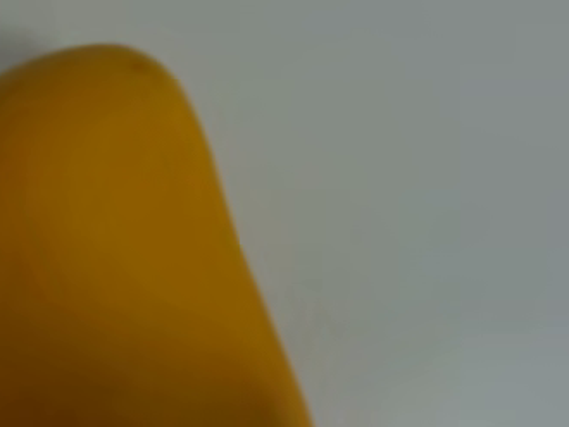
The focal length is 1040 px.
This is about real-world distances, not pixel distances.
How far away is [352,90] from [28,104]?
8.9 cm

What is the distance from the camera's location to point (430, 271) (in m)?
0.23

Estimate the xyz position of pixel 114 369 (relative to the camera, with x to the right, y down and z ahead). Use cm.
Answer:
(-2.5, 2.3, 15.2)

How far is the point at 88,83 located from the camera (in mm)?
162

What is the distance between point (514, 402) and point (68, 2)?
13.0 centimetres

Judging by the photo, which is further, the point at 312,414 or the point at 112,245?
the point at 312,414

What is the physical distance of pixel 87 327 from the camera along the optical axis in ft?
0.49

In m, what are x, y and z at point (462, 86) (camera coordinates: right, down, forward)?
(0.039, -0.028, 0.236)

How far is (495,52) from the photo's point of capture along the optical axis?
23.8 cm

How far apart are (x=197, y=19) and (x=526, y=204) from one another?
0.09 metres

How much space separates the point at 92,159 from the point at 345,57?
87mm

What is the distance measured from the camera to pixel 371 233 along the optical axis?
0.23 m

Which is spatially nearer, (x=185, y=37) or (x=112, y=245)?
(x=112, y=245)

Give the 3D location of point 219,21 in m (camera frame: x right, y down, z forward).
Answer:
(-0.013, -0.040, 0.219)

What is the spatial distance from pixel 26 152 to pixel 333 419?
100 mm

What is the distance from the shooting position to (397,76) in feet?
0.76

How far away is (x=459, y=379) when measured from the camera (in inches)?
9.15

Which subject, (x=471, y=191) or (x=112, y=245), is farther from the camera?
(x=471, y=191)

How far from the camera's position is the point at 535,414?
9.36 inches

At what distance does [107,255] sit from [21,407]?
0.083 feet

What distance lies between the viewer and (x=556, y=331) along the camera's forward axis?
0.24m
